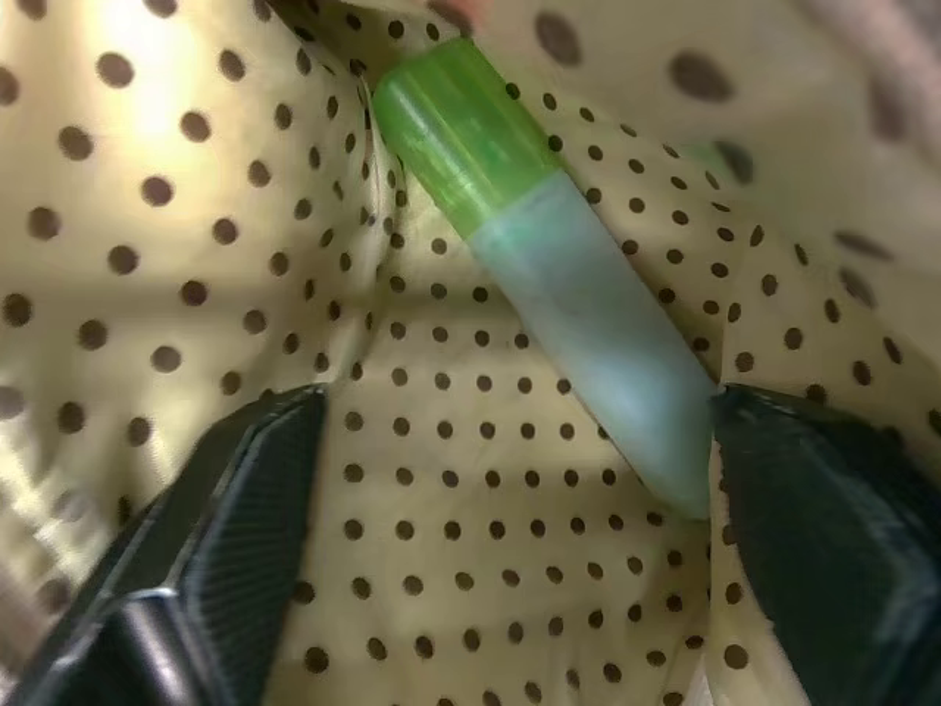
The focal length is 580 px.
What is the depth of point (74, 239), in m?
0.08
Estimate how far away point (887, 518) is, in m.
0.06
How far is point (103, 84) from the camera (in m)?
0.07
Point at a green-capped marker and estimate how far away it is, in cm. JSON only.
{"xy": [543, 266], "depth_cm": 11.3}
